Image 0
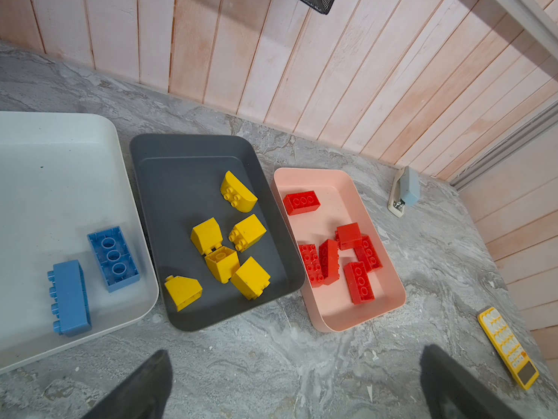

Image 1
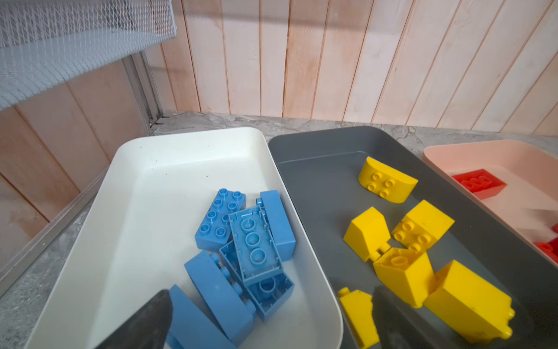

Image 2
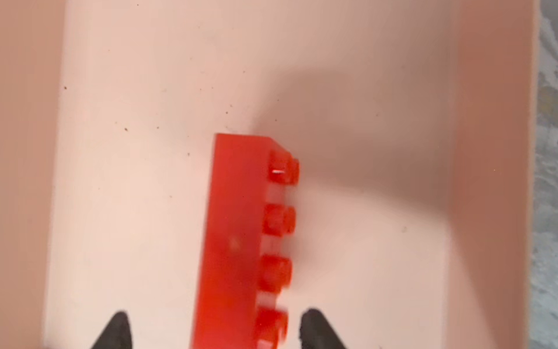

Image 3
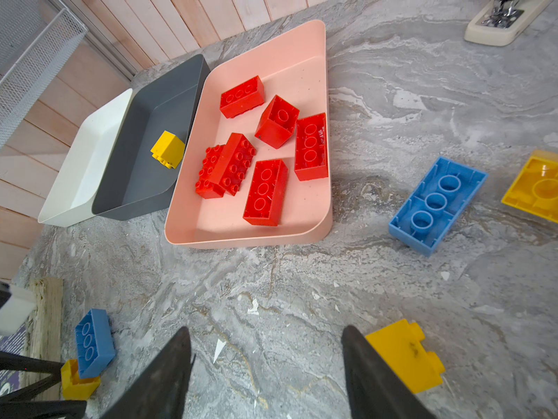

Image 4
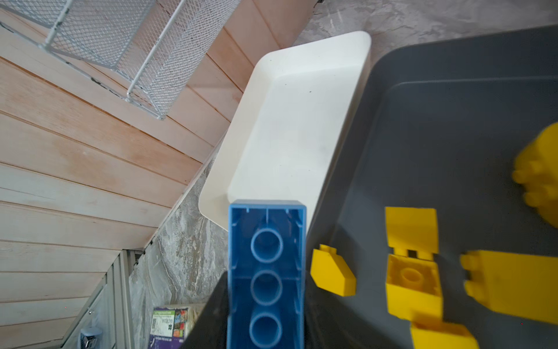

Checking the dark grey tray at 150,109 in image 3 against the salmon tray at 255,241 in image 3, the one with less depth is the salmon tray.
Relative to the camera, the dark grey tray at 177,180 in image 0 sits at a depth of 41.0 cm.
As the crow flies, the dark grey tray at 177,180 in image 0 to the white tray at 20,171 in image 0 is 17.3 cm.
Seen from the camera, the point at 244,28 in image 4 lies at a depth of 38.6 cm.
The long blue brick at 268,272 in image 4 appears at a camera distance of 7.5 cm.
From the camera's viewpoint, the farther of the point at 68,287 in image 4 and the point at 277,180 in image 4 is the point at 68,287 in image 4.
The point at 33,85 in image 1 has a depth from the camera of 13.9 cm.
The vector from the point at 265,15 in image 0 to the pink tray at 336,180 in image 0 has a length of 30.6 cm.
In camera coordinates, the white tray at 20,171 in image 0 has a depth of 33.2 cm.
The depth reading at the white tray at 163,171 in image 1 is 28.0 cm.
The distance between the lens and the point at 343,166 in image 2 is 15.7 cm.
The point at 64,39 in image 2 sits 16.5 cm from the camera.
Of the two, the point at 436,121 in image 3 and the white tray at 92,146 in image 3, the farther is the white tray at 92,146 in image 3.
